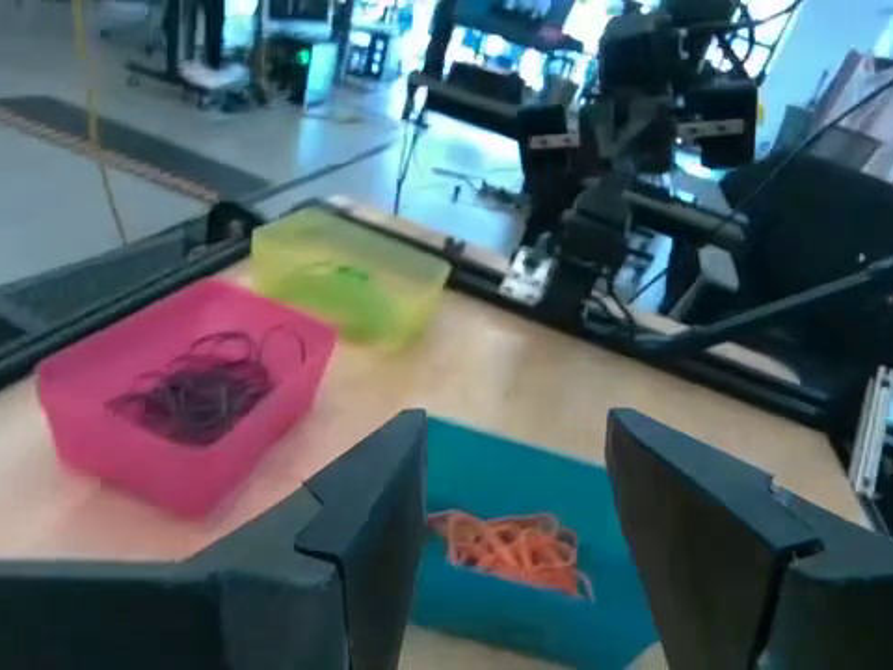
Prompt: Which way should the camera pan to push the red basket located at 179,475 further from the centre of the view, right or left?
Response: right

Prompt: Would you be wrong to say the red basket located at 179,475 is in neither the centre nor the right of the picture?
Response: no

